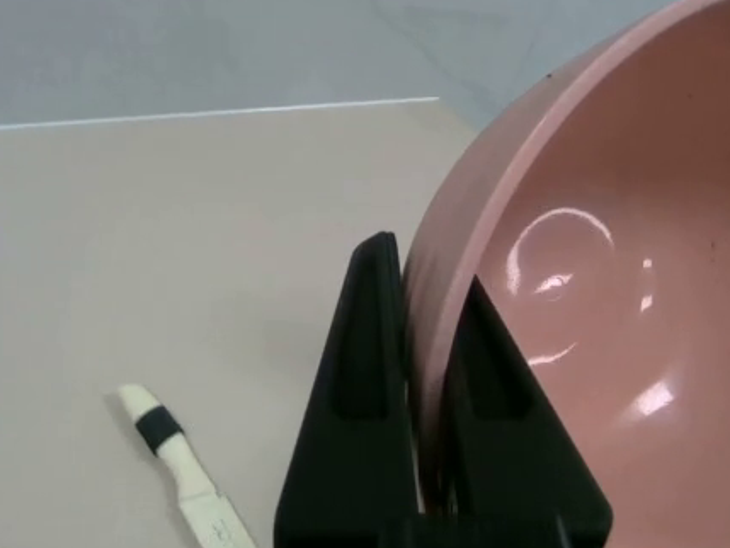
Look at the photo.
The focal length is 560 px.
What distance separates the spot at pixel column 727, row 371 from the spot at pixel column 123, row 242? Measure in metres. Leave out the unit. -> 0.447
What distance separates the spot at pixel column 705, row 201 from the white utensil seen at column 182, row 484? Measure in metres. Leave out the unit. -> 0.313
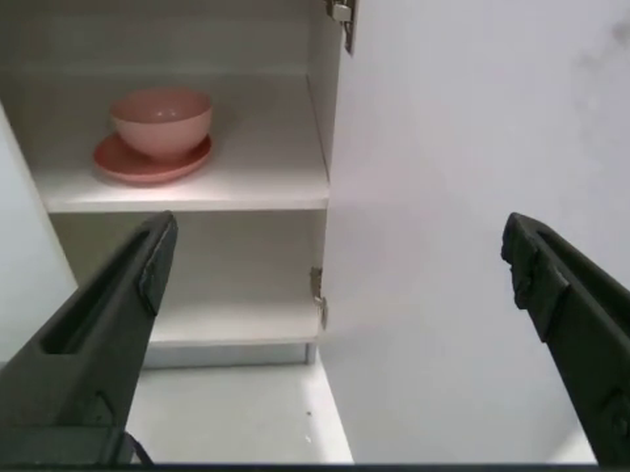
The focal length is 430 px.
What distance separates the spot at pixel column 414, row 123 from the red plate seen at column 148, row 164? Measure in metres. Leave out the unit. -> 0.392
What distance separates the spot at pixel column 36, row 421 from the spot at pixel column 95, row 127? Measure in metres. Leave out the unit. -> 0.699
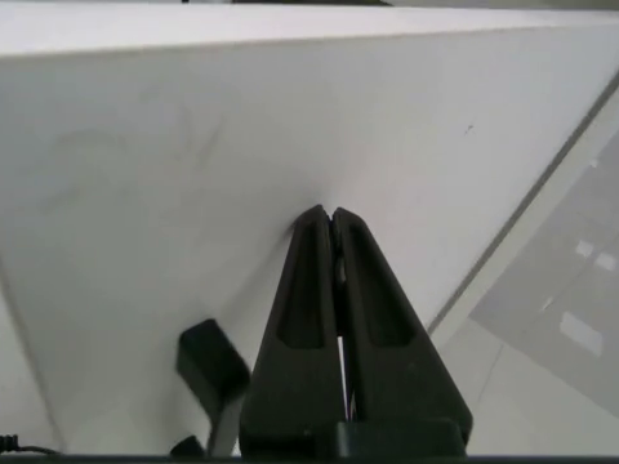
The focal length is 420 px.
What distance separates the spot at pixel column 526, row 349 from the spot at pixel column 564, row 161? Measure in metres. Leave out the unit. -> 0.880
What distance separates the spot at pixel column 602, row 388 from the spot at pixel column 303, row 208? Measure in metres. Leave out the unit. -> 1.175
